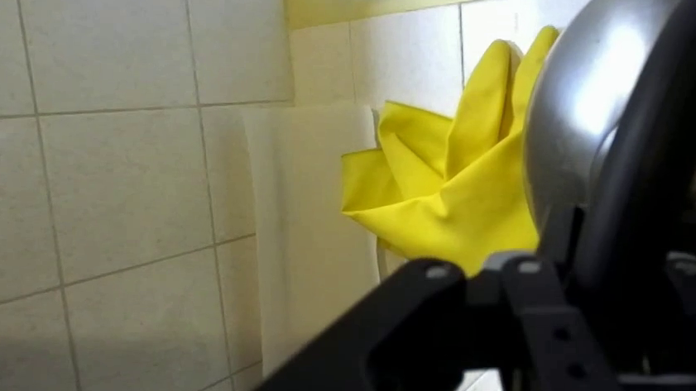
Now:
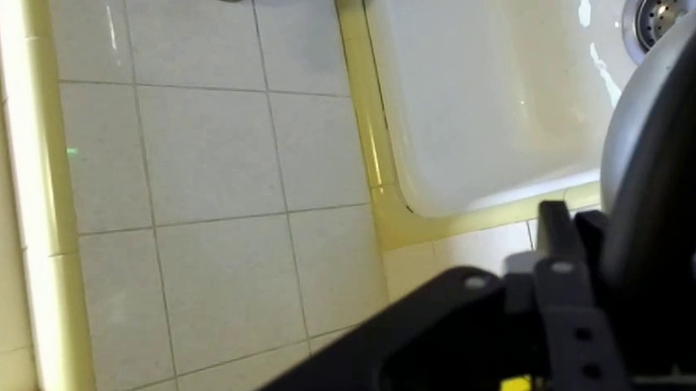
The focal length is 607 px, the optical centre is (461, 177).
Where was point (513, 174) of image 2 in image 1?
out of view
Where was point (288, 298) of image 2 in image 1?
[178, 56]
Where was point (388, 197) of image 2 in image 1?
out of view
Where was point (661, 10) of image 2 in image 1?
out of view
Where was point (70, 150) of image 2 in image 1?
out of view
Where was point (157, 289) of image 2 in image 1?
[12, 9]
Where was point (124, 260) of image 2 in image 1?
out of view
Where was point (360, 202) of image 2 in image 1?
out of view
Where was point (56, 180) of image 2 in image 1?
out of view
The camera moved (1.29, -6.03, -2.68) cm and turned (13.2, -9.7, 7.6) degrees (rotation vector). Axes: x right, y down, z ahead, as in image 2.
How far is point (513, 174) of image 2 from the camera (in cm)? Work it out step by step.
In image 1: out of view, so can't triangulate
Estimated depth ≈ 63.0 cm
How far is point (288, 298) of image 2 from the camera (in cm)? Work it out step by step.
In image 1: (178, 56)
Lens distortion: small
With the camera's turn undone = (178, 56) rotated by (-13.2, 9.7, -7.6) degrees = (294, 229)
Shift in y = 229 - 298 = -69 px
Pixels from centre = 229 - 177 = 52 px
Depth = (focal length * move down - pixels from centre * move ahead) / shift = (607 * (-6.03) - 52 * (-2.68)) / (-69) = (-3660.21 - (-139.36)) / (-69) = -3520.85 / (-69) = 51.0 cm
